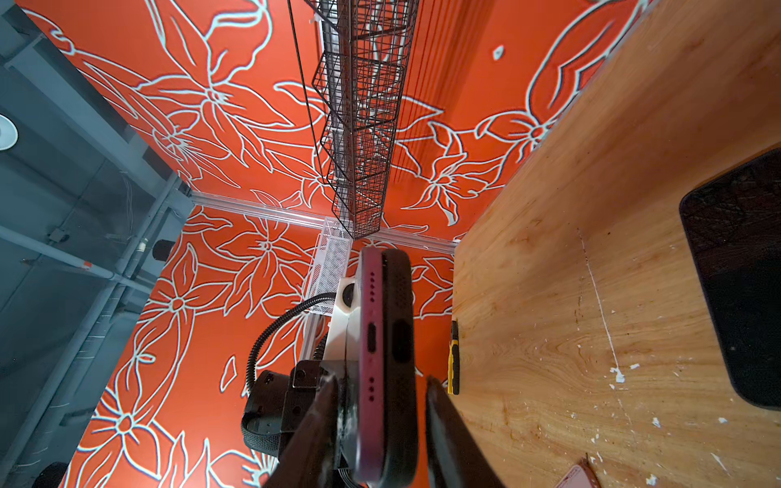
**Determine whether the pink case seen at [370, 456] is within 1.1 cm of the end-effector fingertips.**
no

